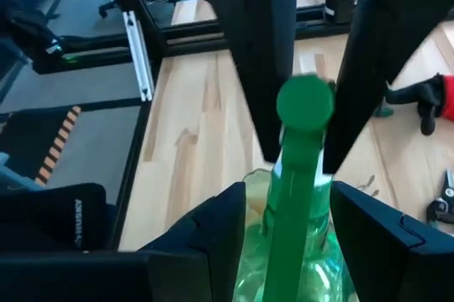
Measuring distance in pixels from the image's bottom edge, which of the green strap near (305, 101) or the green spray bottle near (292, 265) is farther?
the green strap

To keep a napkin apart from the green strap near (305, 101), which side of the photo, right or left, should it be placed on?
left

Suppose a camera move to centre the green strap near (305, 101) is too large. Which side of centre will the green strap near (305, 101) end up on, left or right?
left

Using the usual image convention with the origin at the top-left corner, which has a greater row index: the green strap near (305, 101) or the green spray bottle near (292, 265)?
the green spray bottle

